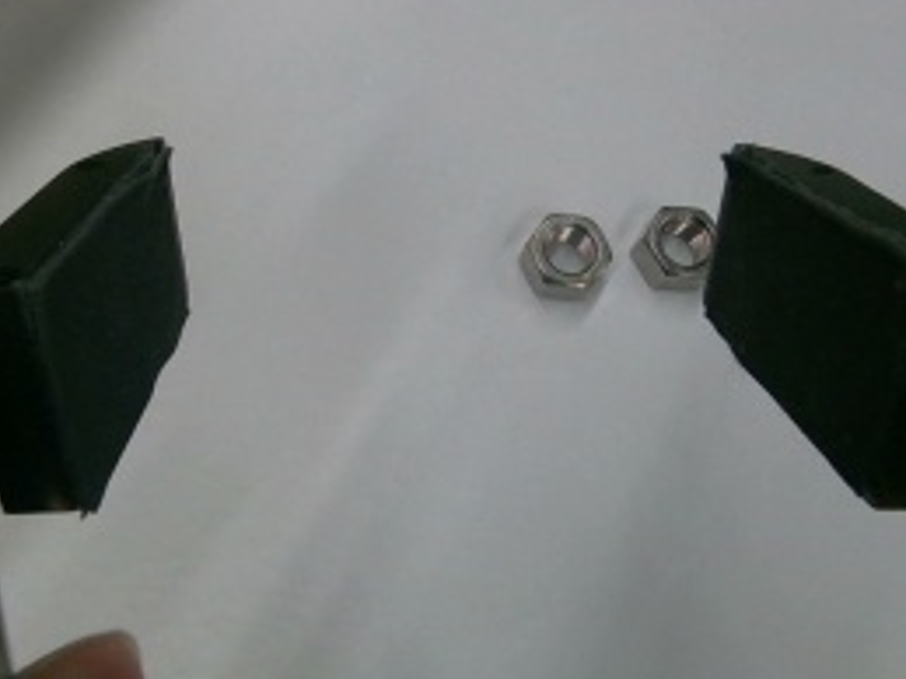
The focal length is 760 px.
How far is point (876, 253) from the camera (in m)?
0.08
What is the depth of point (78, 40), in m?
0.23
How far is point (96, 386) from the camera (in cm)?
8.2
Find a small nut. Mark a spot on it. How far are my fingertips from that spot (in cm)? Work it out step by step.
Where the fingertips would meet: at (435, 226), depth: about 10.8 cm
Small nut: at (564, 253), depth: about 21.1 cm
Forward = object depth - fingertip depth = 21.1 - 10.8 = 10.3 cm
Right of the fingertips: about 4.1 cm
Down from the fingertips: about 0.3 cm
Straight-line distance = sqrt(forward^2 + right^2 + down^2) = sqrt(10.3^2 + 4.1^2 + 0.3^2) = 11.1 cm
